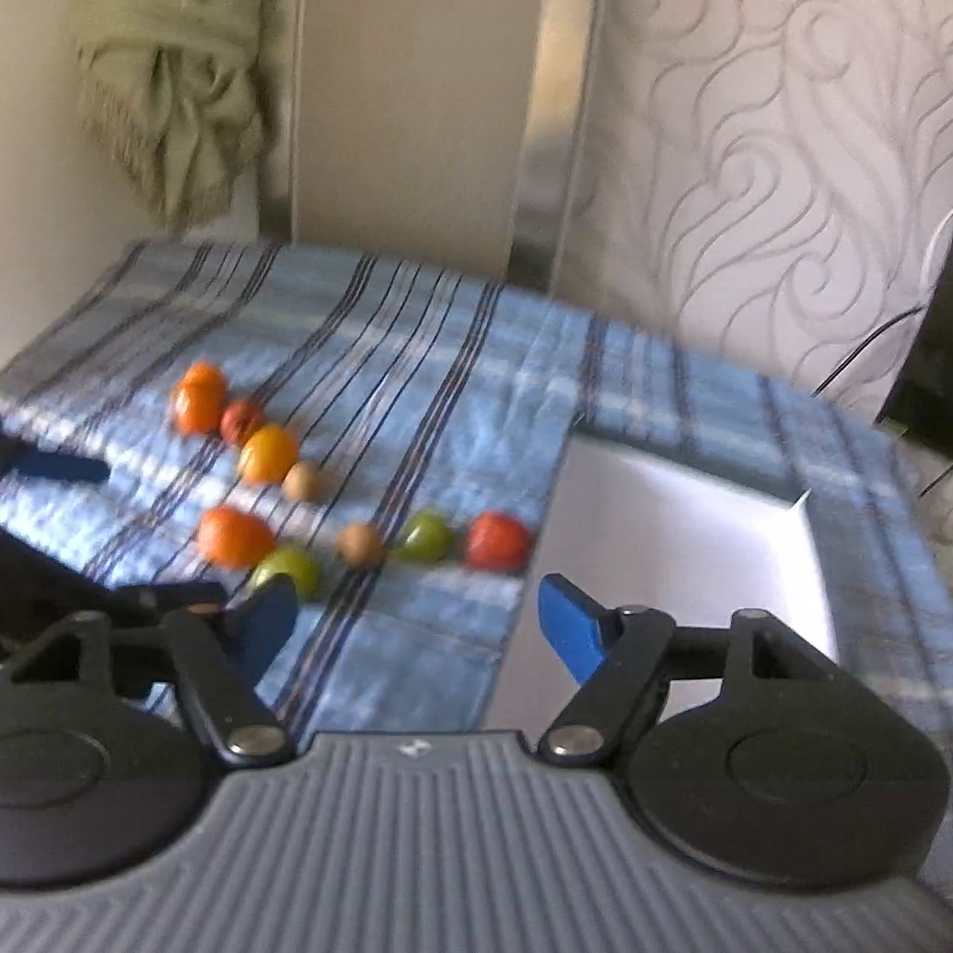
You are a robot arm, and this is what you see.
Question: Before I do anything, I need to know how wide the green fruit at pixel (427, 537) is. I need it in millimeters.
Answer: 26 mm

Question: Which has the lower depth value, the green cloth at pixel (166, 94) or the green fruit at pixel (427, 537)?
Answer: the green fruit

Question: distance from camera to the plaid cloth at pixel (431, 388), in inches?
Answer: 16.2 in

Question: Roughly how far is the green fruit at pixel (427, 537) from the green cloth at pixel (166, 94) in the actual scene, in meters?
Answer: 0.564 m

